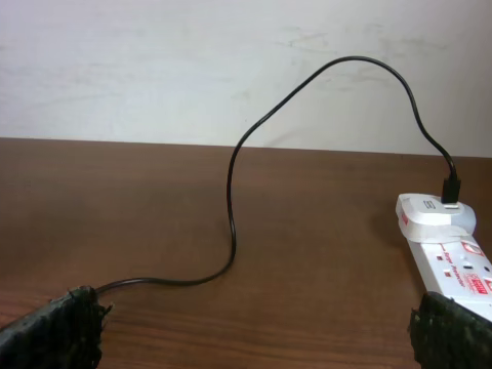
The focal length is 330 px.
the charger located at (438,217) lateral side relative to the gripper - Right.
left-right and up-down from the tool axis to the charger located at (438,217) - 18.6 cm right, 10.7 cm down.
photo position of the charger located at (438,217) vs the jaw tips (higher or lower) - Higher.
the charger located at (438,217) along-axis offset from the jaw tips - 23.3 cm.
